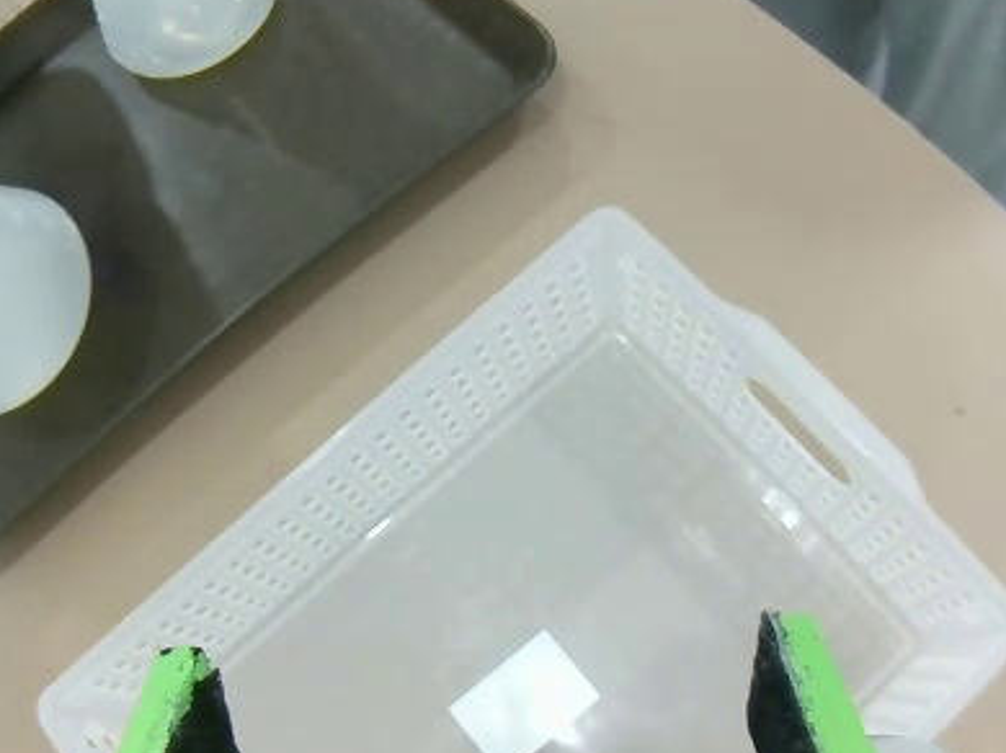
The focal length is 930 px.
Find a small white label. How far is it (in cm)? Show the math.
Pixel: (532, 700)
Opposite edges: (477, 744), (573, 666)
Apparent size = √((573 − 477)² + (744 − 666)²) = 124 px
True size ≈ 5.0 cm
Depth = focal length × true size ÷ apparent size = 930 × 5.0 ÷ 124 = 37.5 cm
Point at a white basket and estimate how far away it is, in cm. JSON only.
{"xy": [607, 315], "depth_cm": 38.9}
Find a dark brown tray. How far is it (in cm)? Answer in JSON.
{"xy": [210, 184], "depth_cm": 45.3}
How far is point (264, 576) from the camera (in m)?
0.362
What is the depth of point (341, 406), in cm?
41.2
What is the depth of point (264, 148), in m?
0.454
